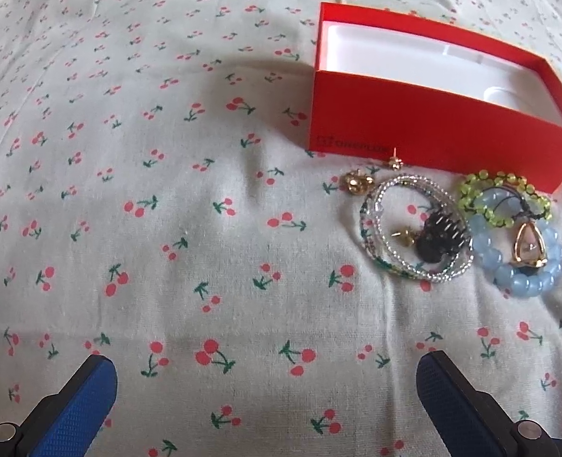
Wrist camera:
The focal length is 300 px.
At what distance from the camera does the red box at pixel (441, 136) appear, in cm? A rough figure will do. Digits only.
18

The surface at (405, 181) is how far from the camera, in cm? A rough figure will do. Digits only.
19

Find the distance between the beads at pixel (502, 275) and the camera. Give it in cm. A rough figure will do. Digits only.
16

I'd like the distance from the camera to the cherry sheet at pixel (182, 261). Give it in cm. A rough figure will do. Digits only.
17

Need the farther of the surface at (301, 404) and the surface at (139, 171) from the camera.
surface at (139, 171)

What's the distance between the red box at pixel (441, 136) and the cherry sheet at pixel (182, 261), in cm? A rough figure will do. Digits only.
16

Please identify which of the surface at (395, 453) and the surface at (39, 354) is nearest the camera.
surface at (395, 453)

Find the distance between the surface at (301, 362) and the camera. Give it in cm. A rough figure will do. Digits only.
14

